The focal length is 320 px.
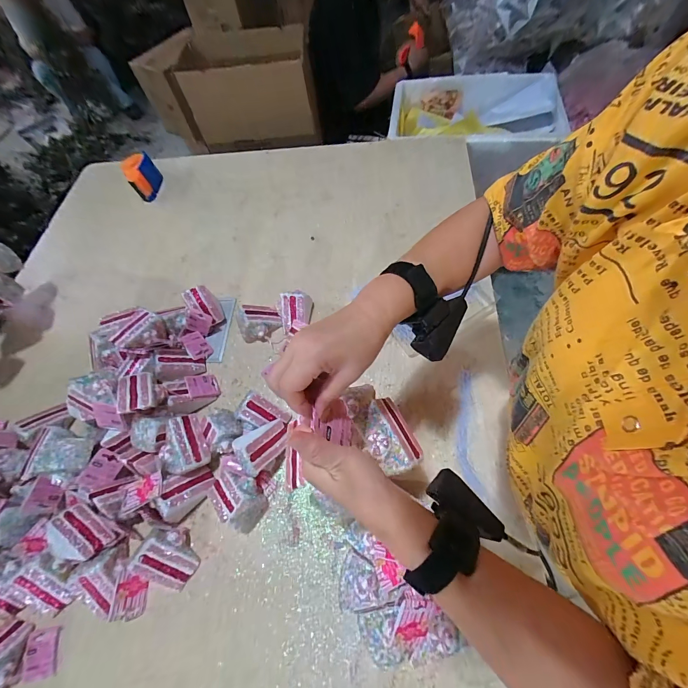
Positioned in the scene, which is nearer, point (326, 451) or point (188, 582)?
point (326, 451)

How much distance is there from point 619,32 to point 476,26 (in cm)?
72.0

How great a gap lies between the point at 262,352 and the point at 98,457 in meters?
0.319

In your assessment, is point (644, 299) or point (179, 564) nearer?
point (644, 299)

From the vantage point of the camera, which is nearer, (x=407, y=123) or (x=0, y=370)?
(x=0, y=370)

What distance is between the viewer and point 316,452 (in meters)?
0.271

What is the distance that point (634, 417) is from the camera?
0.618ft

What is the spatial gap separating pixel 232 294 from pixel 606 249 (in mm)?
680

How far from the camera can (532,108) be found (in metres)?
0.936

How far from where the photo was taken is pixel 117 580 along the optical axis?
0.470 m

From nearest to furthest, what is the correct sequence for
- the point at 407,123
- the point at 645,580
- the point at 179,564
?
the point at 645,580 → the point at 179,564 → the point at 407,123

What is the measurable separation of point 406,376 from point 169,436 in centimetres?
42.1

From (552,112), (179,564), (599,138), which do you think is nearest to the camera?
(599,138)

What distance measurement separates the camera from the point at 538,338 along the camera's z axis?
29.2 centimetres

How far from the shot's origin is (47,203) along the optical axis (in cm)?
169.6

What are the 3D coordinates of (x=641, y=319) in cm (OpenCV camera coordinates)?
(17.9, -1.4, 19.2)

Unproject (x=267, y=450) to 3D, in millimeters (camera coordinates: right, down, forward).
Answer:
(-123, 171, 514)

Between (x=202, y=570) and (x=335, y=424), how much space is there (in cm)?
38.2

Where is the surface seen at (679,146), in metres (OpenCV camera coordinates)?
(0.181, -0.107, 0.172)

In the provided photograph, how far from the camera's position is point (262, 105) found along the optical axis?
1166 millimetres

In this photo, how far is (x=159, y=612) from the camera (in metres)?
0.473

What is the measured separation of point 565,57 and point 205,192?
2.271 meters

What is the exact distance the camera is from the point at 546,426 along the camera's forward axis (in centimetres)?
28.8
